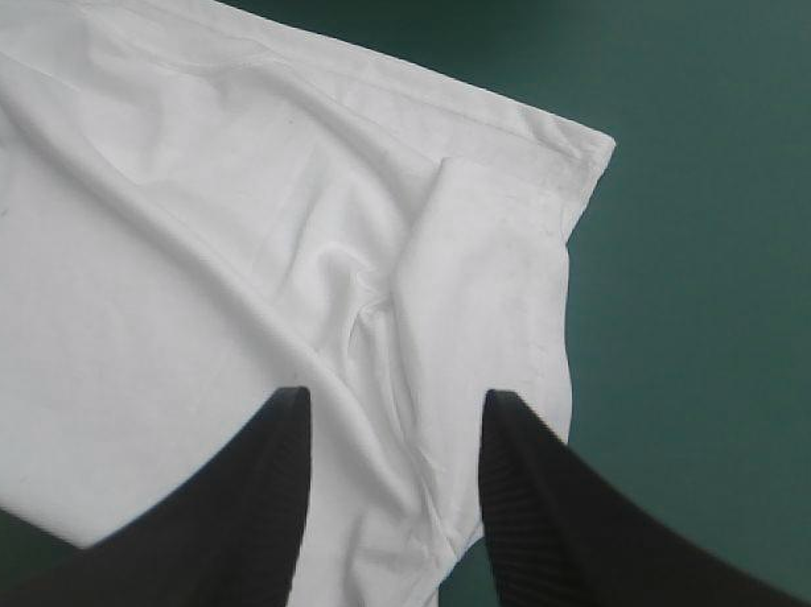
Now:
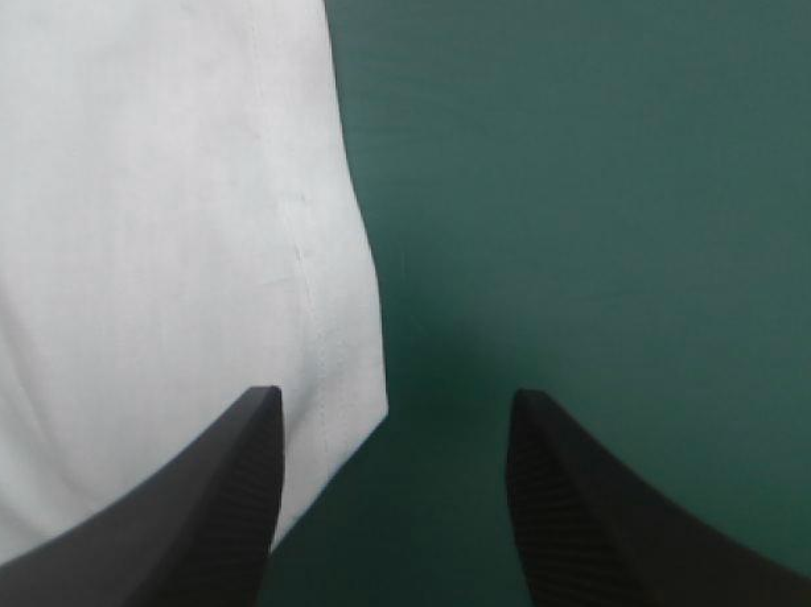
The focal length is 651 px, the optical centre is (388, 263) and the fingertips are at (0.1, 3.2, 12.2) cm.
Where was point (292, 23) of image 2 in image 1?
[552, 264]
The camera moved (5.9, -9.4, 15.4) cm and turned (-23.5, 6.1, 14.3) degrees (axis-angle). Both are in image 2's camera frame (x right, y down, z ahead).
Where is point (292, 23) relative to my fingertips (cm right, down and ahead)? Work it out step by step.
Match in image 1: (552, 264)
Lens distortion: small
Corrected for the turn = (552, 264) rotated by (23.5, -6.1, -14.3) degrees = (452, -50)
Parallax in x = 452 - 292 = 160 px
Pixels from centre = 452 - 388 = 64 px
Depth = (focal length * move right - pixels from centre * move ahead) / parallax = (651 * 5.9 - 64 * 15.4) / 160 = (3840.9 - 985.6) / 160 = 2855.3 / 160 = 17.8 cm
Right of the camera = (x - centre x) * depth / focal length = (292 - 388) * 17.8 / 651 = -2.6 cm
Down from the camera = (y - centre y) * depth / focal length = (23 - 263) * 17.8 / 651 = -6.6 cm
Offset = (right, down, depth) - fingertips = (-2.6, -6.6, 17.8) - (0.1, 3.2, 12.2) = (-2.7, -9.8, 5.6) cm
Would the fingertips close on that exact spot? no
